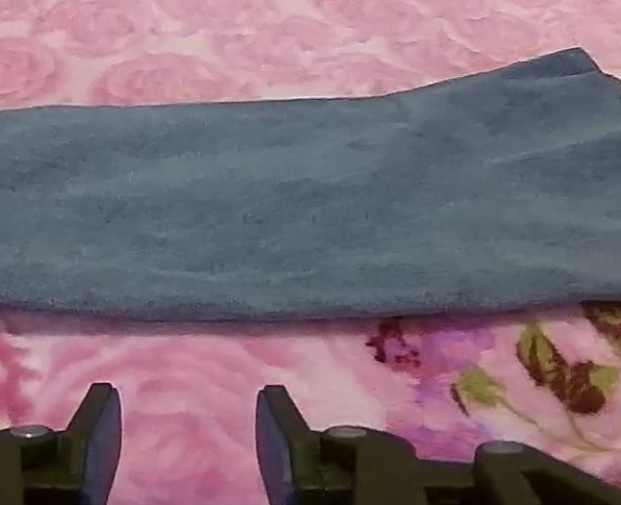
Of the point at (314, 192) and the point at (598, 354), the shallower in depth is the point at (598, 354).
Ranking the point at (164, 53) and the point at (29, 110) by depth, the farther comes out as the point at (164, 53).
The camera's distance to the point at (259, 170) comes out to 42 cm.
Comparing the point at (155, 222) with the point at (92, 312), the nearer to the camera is the point at (92, 312).
